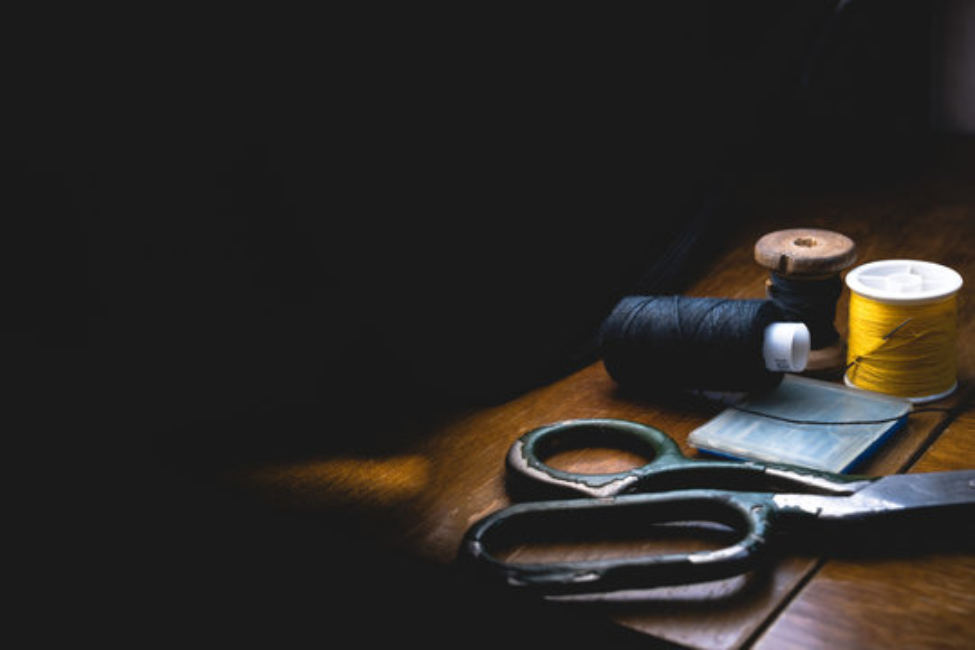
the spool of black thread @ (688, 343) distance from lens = 52.2 cm
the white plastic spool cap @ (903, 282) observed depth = 52.6 cm
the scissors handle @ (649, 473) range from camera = 47.6 cm
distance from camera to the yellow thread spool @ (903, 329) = 51.4 cm
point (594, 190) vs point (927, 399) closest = Point (927, 399)
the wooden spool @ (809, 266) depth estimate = 53.4 cm
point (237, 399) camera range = 54.9 cm
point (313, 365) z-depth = 56.2 cm
